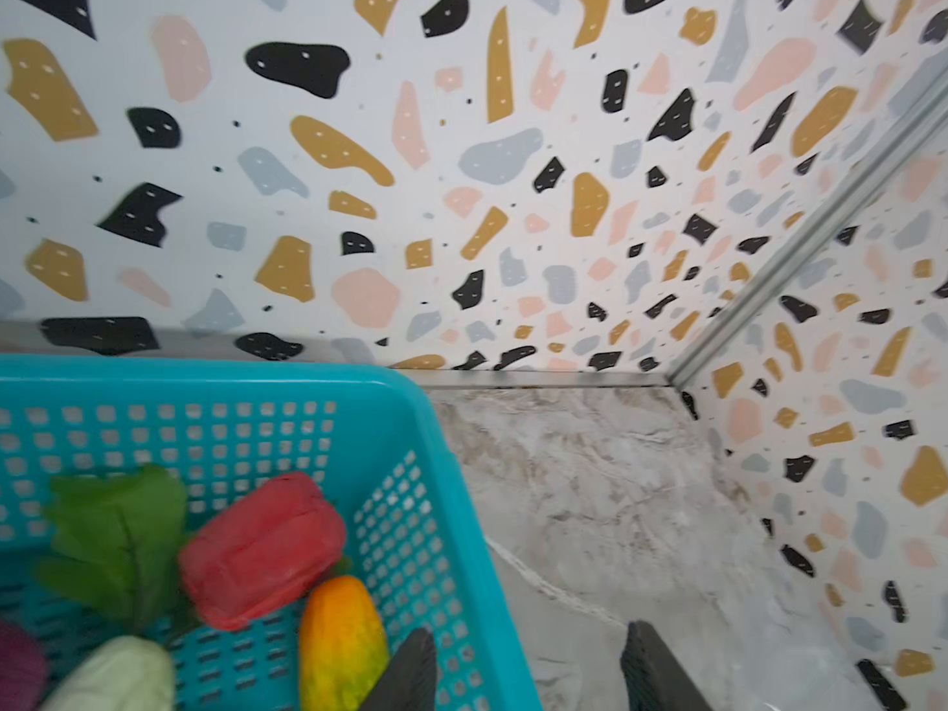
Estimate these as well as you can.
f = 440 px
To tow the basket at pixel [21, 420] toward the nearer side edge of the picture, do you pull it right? No
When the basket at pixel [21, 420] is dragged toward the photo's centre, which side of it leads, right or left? Right
